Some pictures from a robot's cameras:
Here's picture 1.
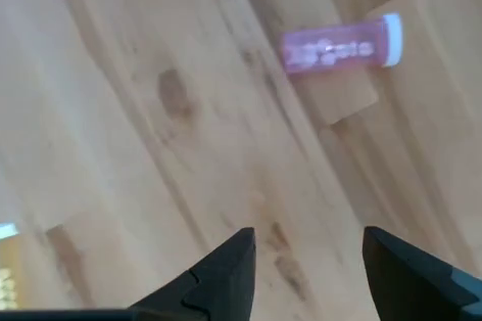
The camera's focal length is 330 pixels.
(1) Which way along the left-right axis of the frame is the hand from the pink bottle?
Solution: left
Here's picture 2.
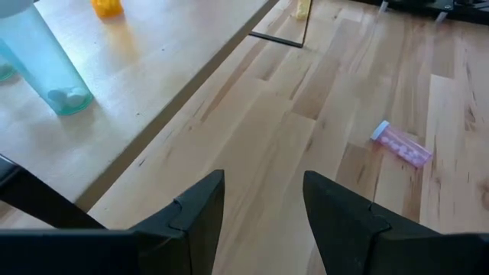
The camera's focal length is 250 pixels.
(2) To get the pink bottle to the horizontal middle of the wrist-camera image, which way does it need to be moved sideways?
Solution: left
